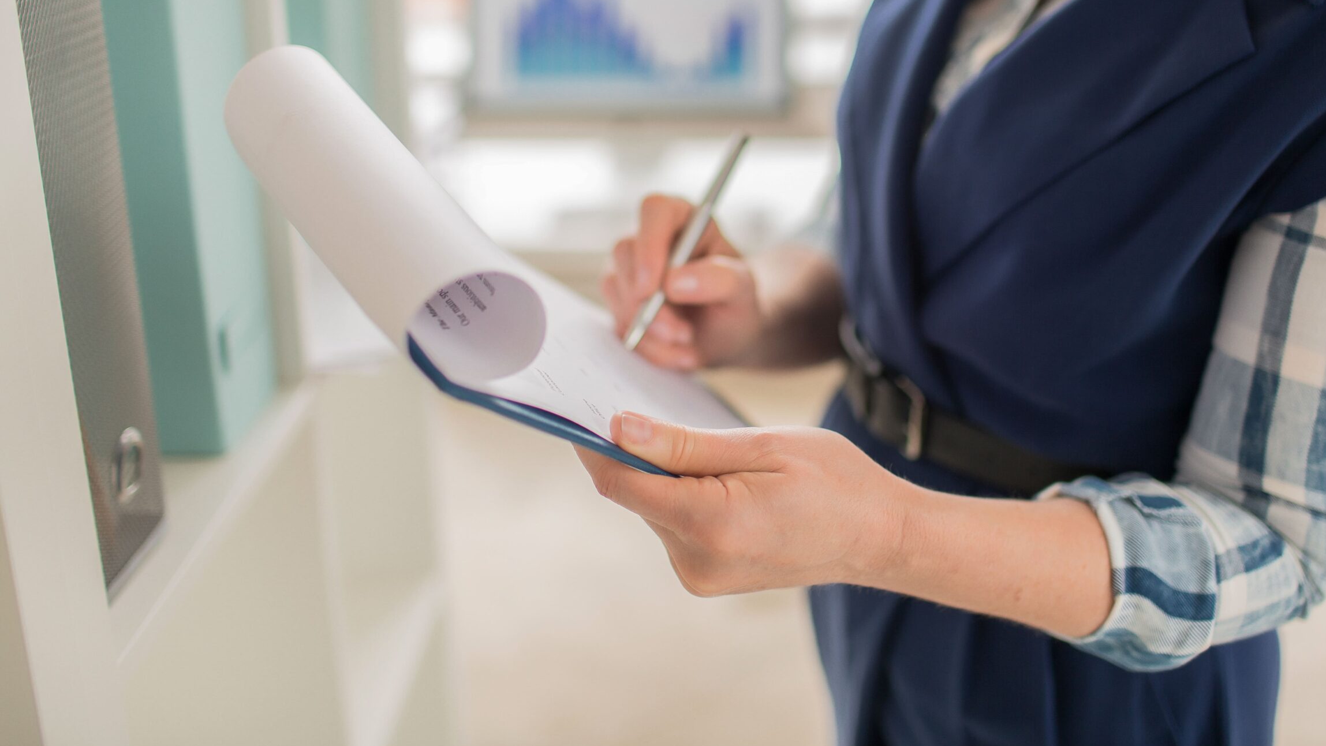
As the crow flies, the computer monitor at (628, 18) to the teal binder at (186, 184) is 1.69 meters.
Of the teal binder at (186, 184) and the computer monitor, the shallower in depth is the teal binder.
